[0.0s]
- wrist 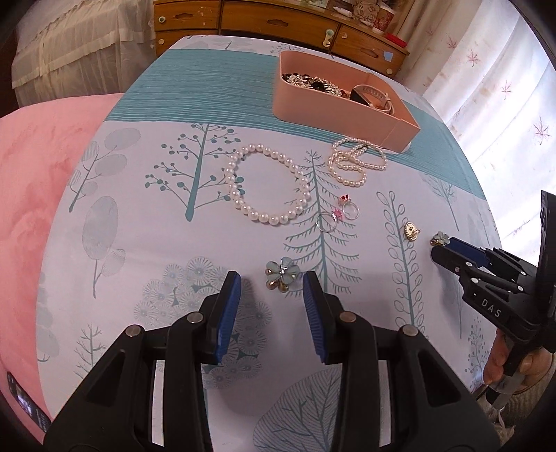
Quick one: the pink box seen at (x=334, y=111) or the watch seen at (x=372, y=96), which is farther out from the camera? the watch
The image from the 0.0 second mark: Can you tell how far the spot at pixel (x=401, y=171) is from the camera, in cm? 22.3 cm
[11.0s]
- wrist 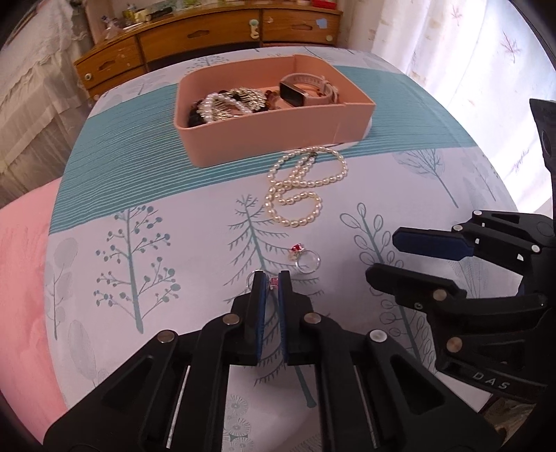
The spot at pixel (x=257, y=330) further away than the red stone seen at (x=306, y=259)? no
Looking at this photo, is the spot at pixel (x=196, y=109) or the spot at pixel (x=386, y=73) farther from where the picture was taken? the spot at pixel (x=386, y=73)
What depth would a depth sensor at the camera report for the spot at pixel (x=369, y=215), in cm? 16.3 cm
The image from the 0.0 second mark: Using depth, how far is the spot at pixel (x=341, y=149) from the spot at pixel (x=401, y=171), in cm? 8.7 cm
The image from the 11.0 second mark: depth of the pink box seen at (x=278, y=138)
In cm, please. 17.5 cm
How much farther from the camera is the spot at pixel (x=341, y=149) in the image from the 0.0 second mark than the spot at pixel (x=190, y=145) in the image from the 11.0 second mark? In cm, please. 5.6 cm
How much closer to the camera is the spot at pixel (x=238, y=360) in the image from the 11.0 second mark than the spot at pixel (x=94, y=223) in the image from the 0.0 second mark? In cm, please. 5.9 cm
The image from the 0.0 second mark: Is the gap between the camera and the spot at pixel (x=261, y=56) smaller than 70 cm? yes
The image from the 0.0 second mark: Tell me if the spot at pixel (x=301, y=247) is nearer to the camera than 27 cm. yes
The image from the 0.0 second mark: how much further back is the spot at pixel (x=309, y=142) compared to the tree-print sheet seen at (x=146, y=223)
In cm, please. 6.8 cm
